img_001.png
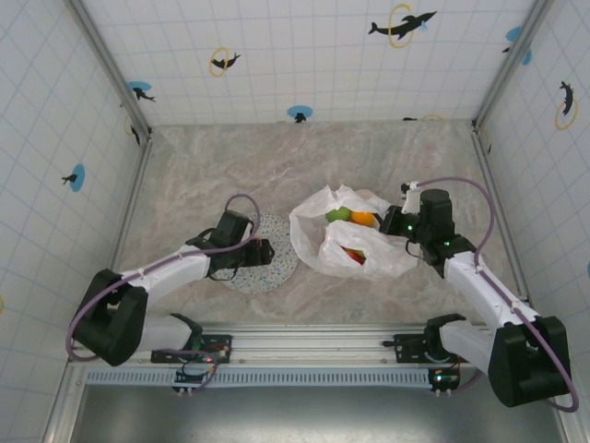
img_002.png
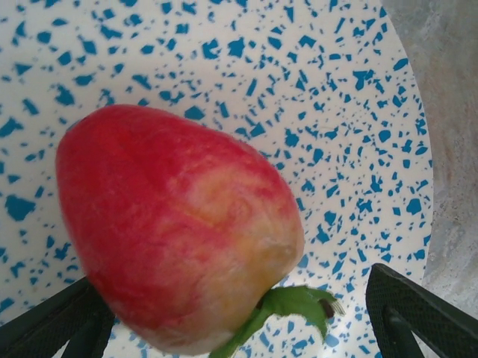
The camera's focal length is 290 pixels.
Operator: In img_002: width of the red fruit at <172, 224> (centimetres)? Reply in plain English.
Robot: In reality, the red fruit at <172, 224> is 7.1 centimetres wide.
